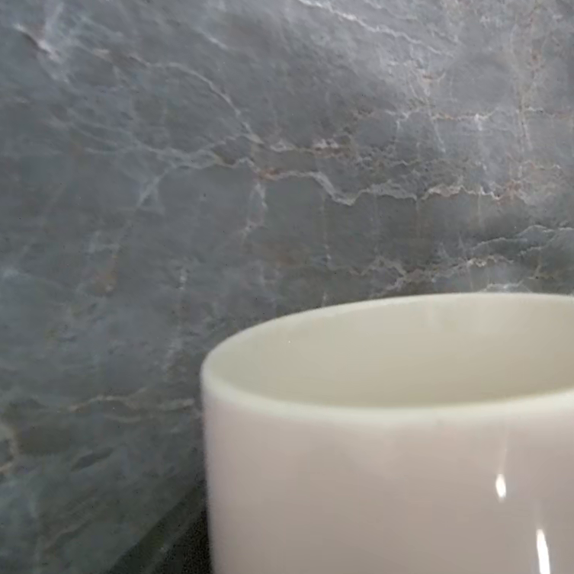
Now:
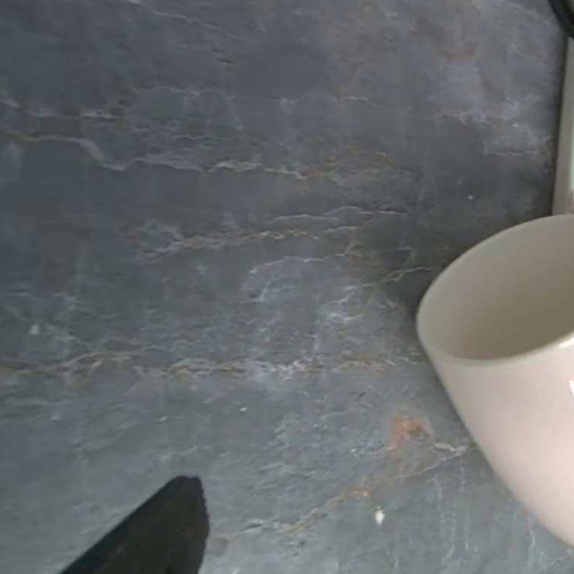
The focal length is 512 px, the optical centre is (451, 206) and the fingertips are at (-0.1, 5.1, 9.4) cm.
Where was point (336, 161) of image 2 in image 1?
[522, 178]
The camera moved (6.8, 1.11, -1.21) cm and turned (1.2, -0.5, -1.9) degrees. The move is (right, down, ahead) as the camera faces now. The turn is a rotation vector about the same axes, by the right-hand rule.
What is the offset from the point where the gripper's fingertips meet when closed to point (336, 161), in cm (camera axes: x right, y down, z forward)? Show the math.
Match in image 1: (522, 178)
Lens distortion: small
Corrected for the turn = (522, 178) rotated by (-1.2, 0.5, 1.9) degrees = (527, 191)
Shift in x = 527 − 336 = 191 px
Pixels from centre = 527 − 451 = 76 px
Depth = (focal length × move right − pixels from centre × move ahead) / shift = (512 × 6.8 − 76 × (-1.21)) / 191 = (3481.6 − (-91.96)) / 191 = 3573.56 / 191 = 18.7 cm
Right of the camera = (x − centre x) × depth / focal length = (336 − 451) × 18.7 / 512 = -4.2 cm
Down from the camera = (y − centre y) × depth / focal length = (161 − 206) × 18.7 / 512 = -1.6 cm
Offset = (right, down, depth) − fingertips = (-4.2, -1.6, 18.7) − (-0.1, 5.1, 9.4) = (-4.1, -6.7, 9.3) cm
Between the fingers? no
